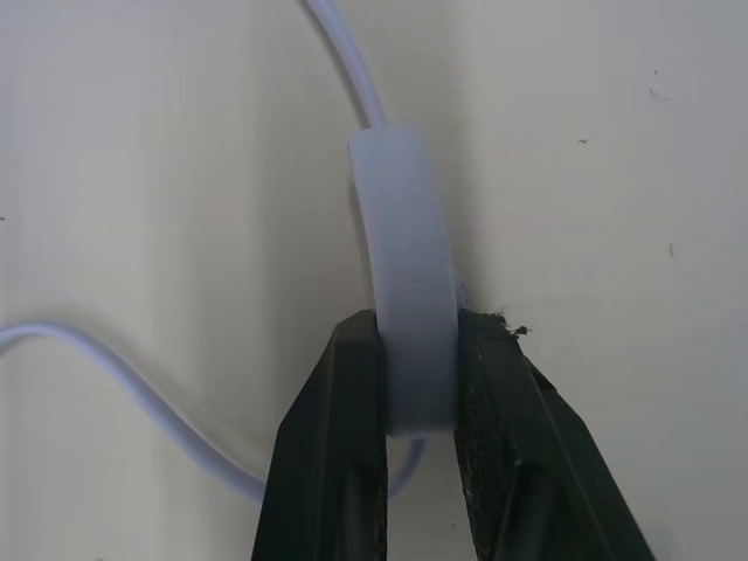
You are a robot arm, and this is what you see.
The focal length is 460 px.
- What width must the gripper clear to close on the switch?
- 15 mm
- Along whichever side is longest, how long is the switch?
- 56 mm
